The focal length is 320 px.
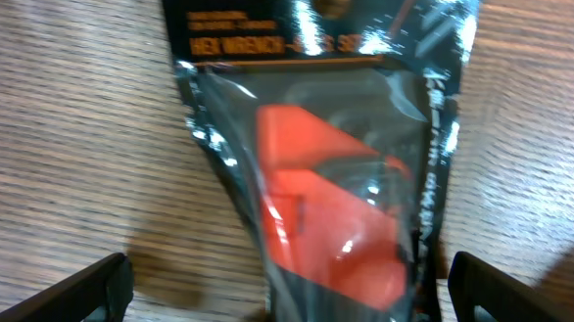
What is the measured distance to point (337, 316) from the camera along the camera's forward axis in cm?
8.3

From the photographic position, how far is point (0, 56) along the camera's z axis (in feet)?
0.30

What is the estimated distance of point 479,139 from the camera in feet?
0.31

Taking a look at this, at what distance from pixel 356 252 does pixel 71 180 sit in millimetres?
86

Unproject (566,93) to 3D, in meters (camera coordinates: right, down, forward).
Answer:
(0.084, -0.020, 0.093)

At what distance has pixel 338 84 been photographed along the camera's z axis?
0.273 feet

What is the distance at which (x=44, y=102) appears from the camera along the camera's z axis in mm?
93

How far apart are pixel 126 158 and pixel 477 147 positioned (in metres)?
0.11

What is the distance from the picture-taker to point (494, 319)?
0.07 meters

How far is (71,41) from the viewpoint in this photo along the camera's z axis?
91mm

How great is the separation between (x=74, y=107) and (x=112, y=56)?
0.02 metres

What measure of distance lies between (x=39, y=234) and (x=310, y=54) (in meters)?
0.10

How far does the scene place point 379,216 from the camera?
0.08 m

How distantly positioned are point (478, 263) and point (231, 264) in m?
0.07

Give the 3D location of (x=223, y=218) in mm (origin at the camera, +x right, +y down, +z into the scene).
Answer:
(-20, 18, 99)

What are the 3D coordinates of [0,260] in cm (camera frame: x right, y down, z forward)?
(-9.0, 3.1, 10.1)

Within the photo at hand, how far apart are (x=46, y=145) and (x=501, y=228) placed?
14.2cm

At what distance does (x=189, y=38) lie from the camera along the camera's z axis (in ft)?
0.28
